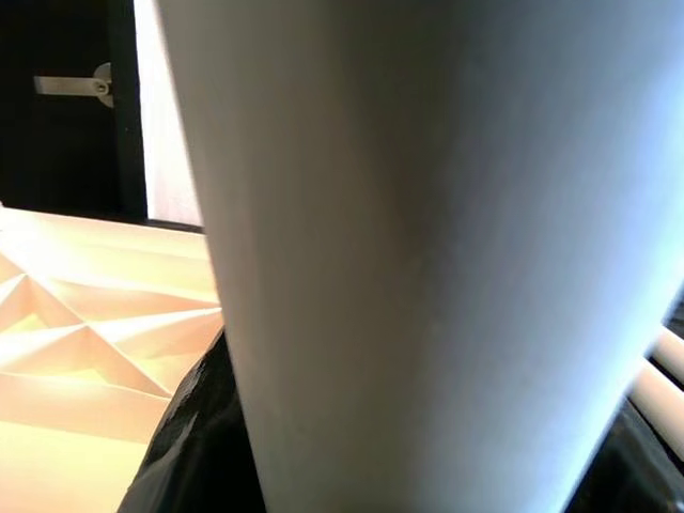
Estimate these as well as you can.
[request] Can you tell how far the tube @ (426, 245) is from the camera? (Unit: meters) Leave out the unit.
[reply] 0.045
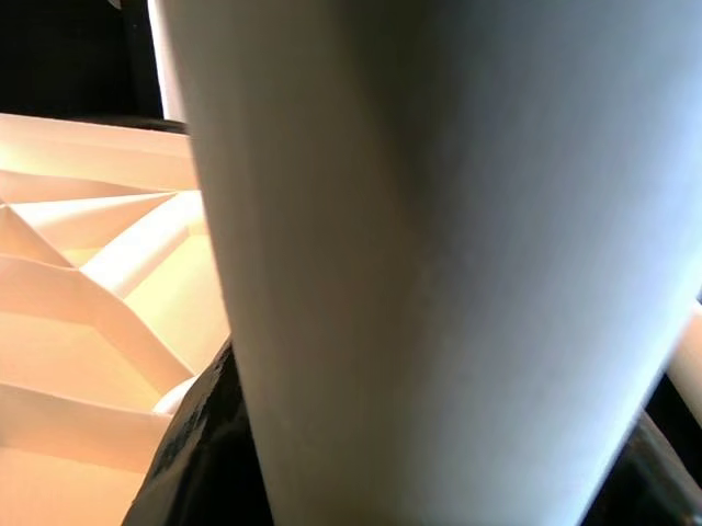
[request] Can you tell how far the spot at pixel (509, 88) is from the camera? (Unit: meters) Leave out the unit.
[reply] 0.039
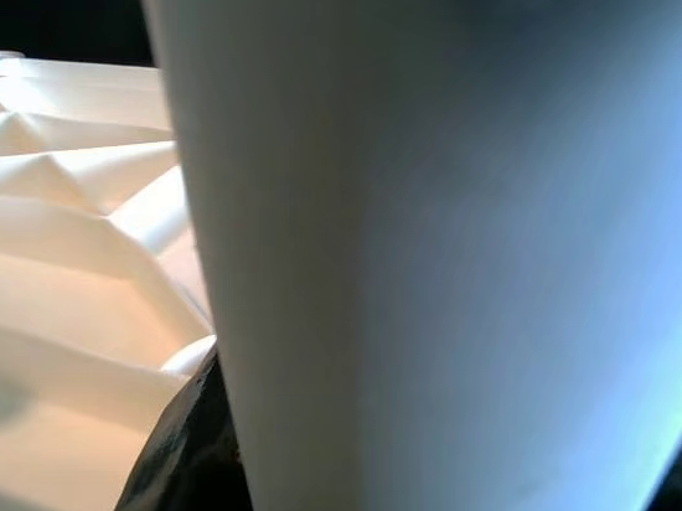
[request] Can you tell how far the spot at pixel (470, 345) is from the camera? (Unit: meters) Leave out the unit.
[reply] 0.052
